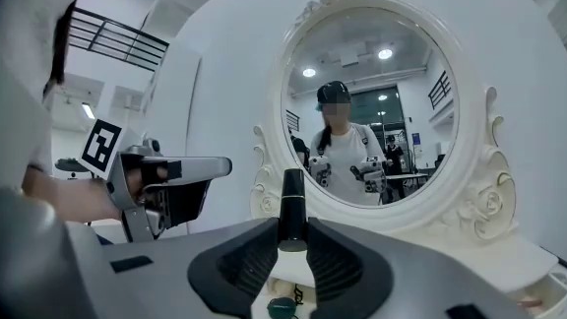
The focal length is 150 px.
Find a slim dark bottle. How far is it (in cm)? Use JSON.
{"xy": [292, 191], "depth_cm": 12.1}
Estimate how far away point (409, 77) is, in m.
0.293
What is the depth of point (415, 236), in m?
0.223
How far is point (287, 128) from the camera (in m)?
0.434
